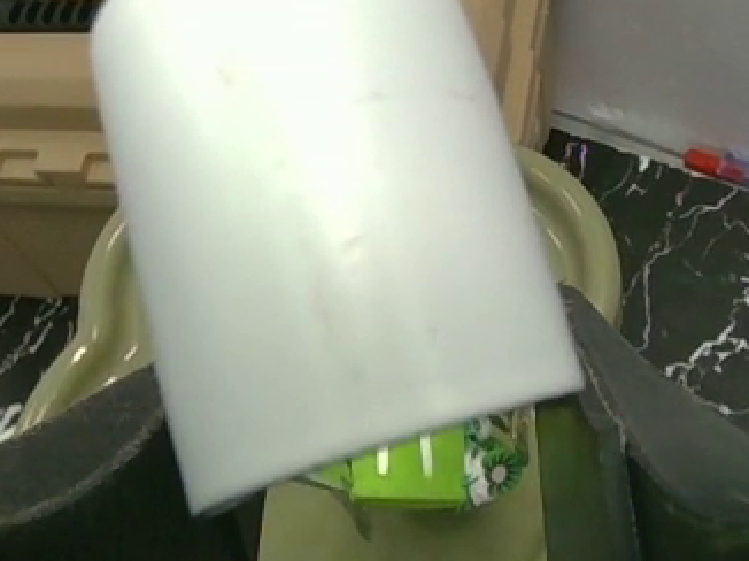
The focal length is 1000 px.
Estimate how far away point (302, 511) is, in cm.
29.1
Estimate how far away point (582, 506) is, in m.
0.081
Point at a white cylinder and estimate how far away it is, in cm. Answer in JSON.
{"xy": [338, 256], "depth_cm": 9.9}
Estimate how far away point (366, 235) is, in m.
0.100
